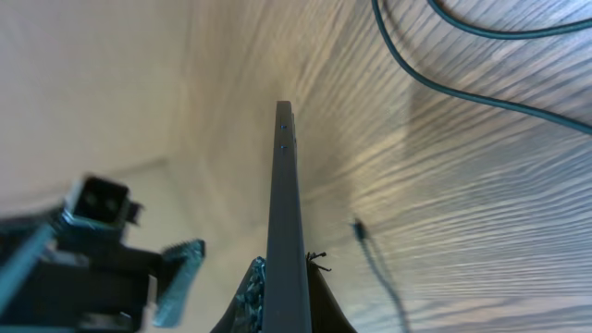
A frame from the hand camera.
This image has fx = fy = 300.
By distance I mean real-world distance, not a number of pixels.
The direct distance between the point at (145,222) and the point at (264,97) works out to 0.777 m.
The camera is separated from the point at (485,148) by 0.214 m.
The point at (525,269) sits 0.218 m from the camera.
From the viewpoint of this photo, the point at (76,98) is 0.576 m away.
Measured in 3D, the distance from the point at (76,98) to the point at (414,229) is 0.640 m.
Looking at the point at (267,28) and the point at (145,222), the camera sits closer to the point at (267,28).
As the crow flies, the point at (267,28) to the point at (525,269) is 0.349 m.
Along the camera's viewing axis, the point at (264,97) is 0.421 m out.
